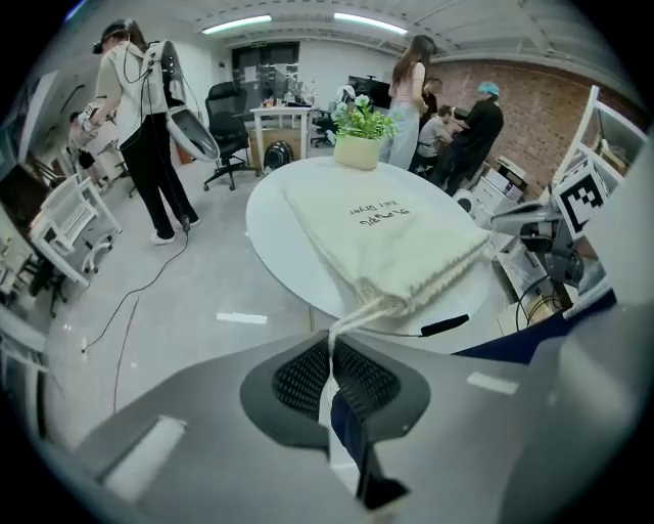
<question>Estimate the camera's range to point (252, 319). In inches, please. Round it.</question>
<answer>28 in</answer>
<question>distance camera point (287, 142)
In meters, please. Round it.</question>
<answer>1.48 m</answer>
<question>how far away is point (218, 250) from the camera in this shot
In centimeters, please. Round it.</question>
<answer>95 cm</answer>
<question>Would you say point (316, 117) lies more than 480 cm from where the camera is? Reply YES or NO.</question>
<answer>NO</answer>
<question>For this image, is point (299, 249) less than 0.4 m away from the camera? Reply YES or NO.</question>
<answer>YES</answer>
